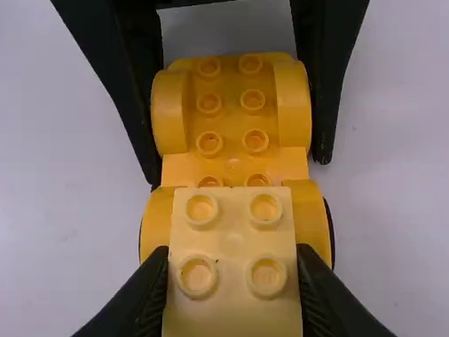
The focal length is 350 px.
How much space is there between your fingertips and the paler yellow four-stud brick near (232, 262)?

Around 0.010 m, I'd say.

